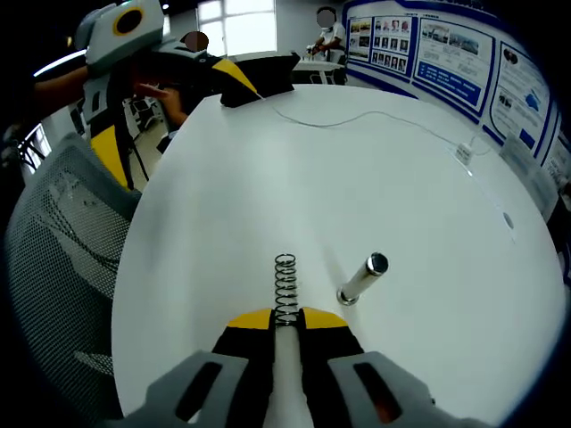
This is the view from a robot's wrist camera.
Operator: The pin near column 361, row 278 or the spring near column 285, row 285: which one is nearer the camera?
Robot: pin
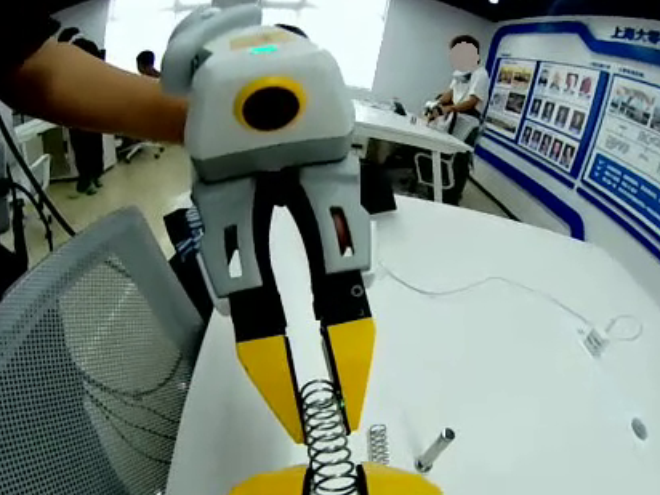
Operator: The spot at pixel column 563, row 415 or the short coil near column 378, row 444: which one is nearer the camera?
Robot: short coil near column 378, row 444
